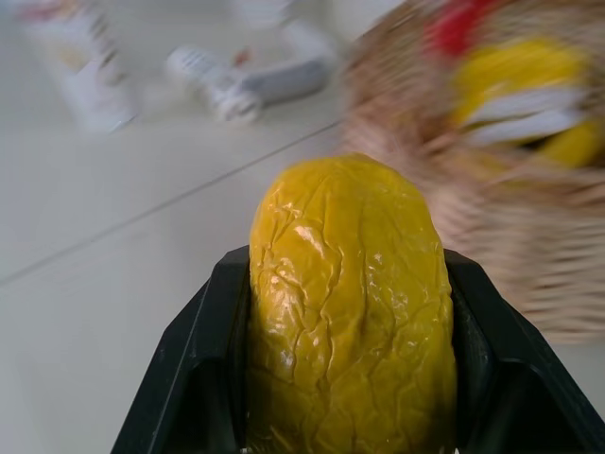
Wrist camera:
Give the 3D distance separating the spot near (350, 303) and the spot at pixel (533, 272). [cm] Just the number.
12.3
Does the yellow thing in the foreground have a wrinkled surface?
yes, it's wrinkled
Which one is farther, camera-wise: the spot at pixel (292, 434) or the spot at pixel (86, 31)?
spot at pixel (86, 31)
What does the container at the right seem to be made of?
woven wicker
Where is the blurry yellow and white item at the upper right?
in the basket
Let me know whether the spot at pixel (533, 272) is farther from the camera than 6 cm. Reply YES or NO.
YES
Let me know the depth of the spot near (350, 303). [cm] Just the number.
6.3
